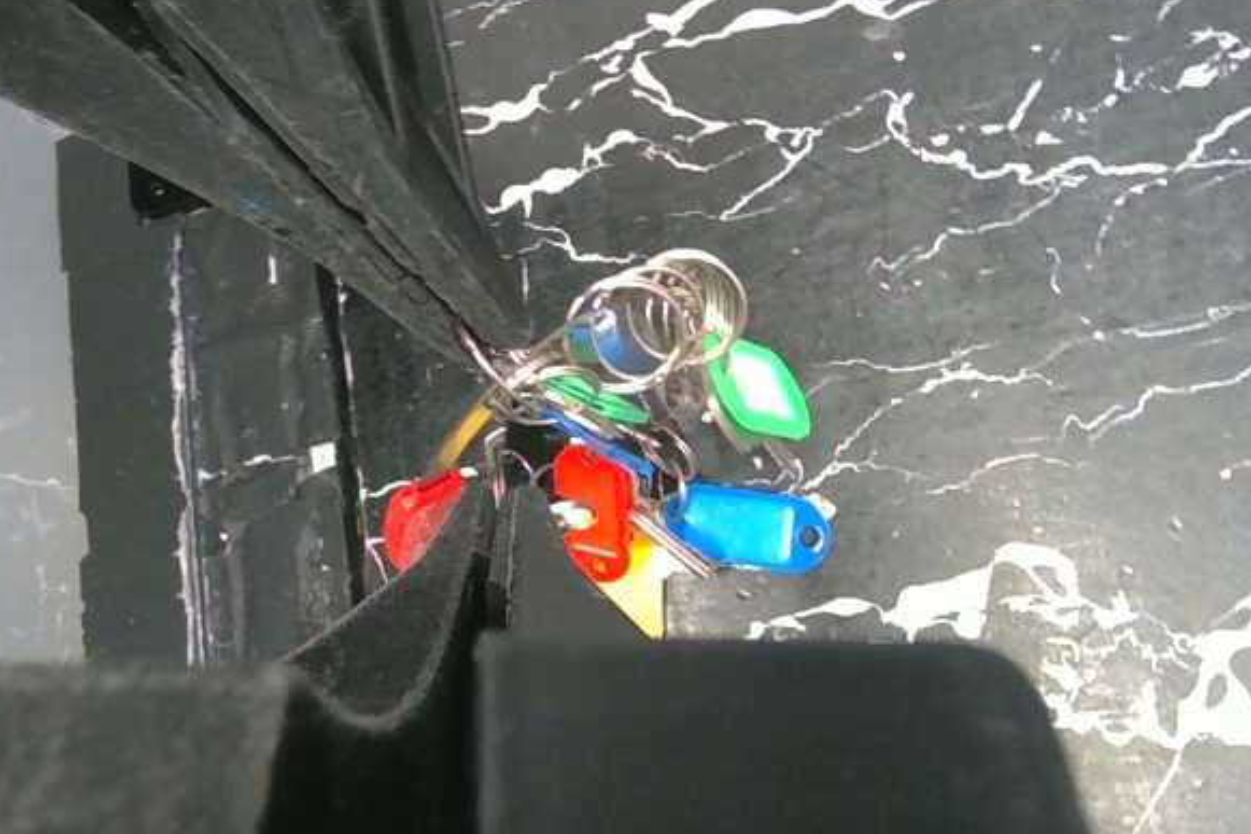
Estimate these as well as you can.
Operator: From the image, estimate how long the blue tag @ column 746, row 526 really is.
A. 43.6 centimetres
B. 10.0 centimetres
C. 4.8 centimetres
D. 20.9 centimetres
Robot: C
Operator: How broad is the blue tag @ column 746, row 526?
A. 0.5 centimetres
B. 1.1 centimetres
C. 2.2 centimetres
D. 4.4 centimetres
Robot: C
